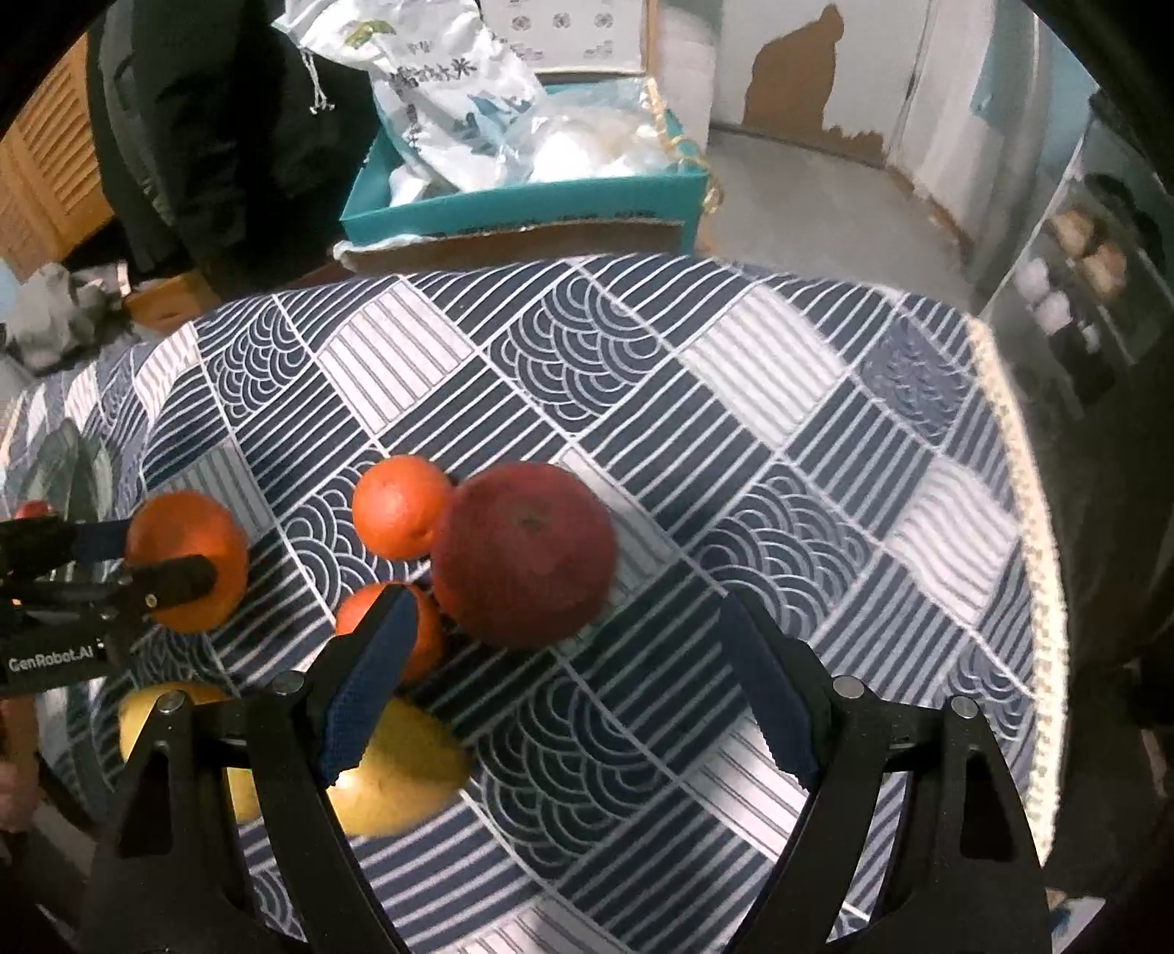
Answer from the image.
Is the width of the dark red apple seen at (523, 544) above 0.03 meters?
Yes
The dark red apple seen at (523, 544) or the blue-and-white patterned cloth seen at (800, 442): which one is farther away from the camera?
The blue-and-white patterned cloth
The dark red apple seen at (523, 544) to the blue-and-white patterned cloth seen at (800, 442), how far?
0.155 meters
